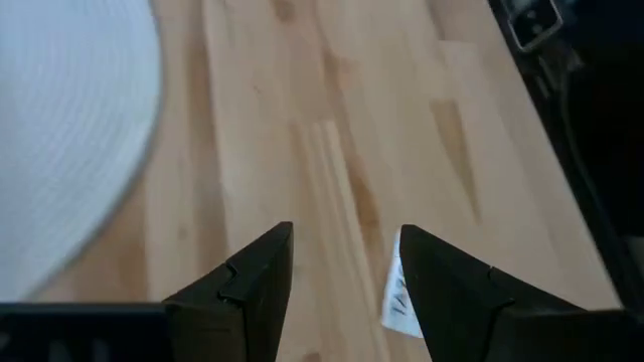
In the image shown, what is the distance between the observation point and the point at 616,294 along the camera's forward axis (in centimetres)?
28.7

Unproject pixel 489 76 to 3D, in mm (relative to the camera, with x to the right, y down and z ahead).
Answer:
(174, -114, 341)

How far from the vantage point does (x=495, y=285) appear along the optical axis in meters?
0.07

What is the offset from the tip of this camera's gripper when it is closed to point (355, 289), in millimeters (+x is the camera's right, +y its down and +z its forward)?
(10, 50, 105)

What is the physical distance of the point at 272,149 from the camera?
23.2 centimetres

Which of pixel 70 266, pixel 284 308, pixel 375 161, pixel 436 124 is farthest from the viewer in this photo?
pixel 436 124

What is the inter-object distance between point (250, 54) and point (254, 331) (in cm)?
23.7

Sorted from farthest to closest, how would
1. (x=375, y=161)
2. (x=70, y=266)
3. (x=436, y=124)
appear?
(x=436, y=124)
(x=375, y=161)
(x=70, y=266)

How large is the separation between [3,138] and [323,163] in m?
0.19

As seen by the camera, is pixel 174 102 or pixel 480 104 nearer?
pixel 174 102

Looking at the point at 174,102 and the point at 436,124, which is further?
the point at 436,124

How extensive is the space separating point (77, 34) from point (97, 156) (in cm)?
9.1

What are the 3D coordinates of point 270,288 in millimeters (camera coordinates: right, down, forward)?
(-12, 23, 73)

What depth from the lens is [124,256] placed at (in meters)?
0.18

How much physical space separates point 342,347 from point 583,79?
0.34 meters

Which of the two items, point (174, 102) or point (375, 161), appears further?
point (375, 161)

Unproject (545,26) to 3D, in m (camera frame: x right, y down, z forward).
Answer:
(0.229, -0.164, 0.334)

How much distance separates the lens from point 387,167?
0.845 feet

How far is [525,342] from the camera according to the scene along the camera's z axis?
0.05 m

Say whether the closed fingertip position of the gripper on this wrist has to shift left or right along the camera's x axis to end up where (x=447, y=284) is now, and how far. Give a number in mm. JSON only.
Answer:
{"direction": "right", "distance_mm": 18}

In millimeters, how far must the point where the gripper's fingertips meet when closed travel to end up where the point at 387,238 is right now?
132

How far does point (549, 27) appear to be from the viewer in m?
0.33

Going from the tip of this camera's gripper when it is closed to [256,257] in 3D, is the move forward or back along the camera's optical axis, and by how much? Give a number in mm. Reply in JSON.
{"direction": "back", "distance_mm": 33}

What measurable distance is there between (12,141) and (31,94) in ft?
0.10

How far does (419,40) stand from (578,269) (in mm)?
258

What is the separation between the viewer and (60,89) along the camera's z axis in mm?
198

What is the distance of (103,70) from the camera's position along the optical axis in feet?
0.69
